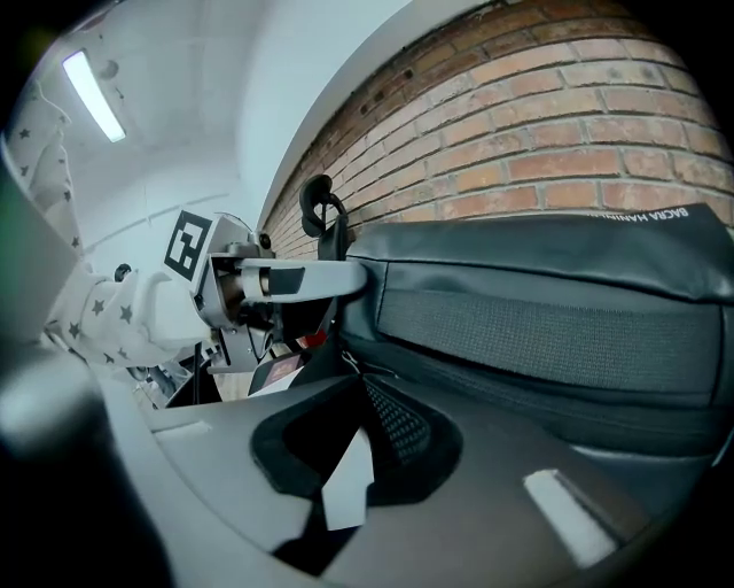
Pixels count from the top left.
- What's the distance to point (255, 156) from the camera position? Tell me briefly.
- About 0.957 metres.
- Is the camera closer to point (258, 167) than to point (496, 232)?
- No
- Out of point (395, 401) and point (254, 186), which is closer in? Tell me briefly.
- Should be point (395, 401).
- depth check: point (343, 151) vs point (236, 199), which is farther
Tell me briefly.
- Looks like point (236, 199).
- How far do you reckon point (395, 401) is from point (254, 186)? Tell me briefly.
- 1.778 metres
